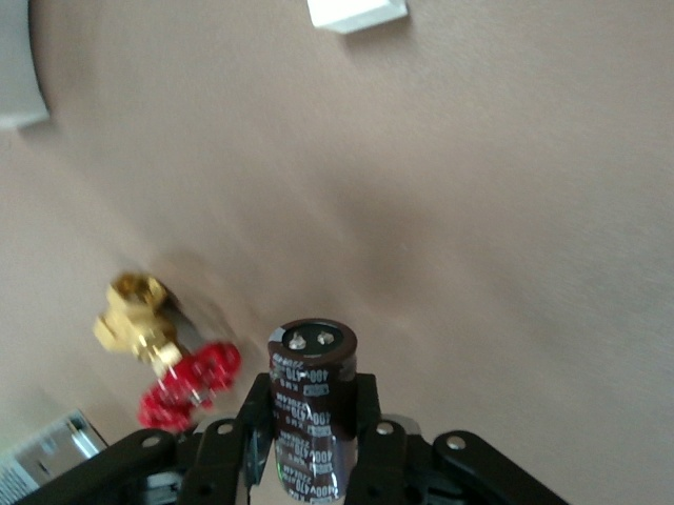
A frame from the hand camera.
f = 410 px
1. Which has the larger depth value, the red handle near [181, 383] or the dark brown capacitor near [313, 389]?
the red handle
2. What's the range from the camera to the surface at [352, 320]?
~18.6 cm
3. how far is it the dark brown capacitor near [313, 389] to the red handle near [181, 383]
~7.5 cm
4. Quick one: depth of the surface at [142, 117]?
~18.3 cm
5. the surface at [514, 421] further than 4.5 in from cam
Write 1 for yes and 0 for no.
1
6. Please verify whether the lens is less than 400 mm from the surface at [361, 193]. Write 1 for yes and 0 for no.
1
